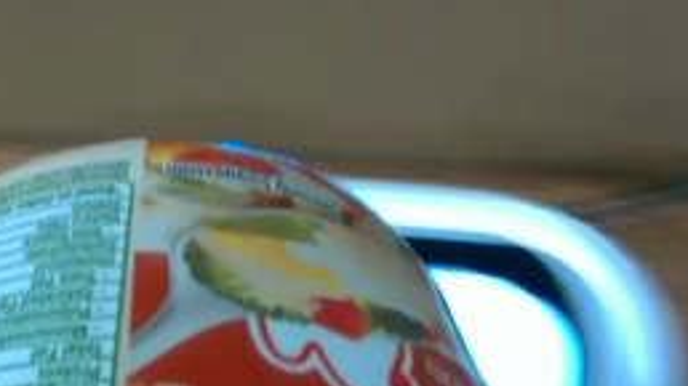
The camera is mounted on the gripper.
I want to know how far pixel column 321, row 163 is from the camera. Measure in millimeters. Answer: Estimated at 256 millimeters.
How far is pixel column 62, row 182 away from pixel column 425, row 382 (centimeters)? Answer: My estimate is 4.0 centimeters.
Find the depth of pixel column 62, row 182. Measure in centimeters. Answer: 8.6 centimeters, roughly.
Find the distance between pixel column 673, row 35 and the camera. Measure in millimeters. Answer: That's 195 millimeters.
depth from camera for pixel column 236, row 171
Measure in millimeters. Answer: 92 millimeters from the camera.
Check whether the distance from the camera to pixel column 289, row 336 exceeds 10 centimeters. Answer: No.
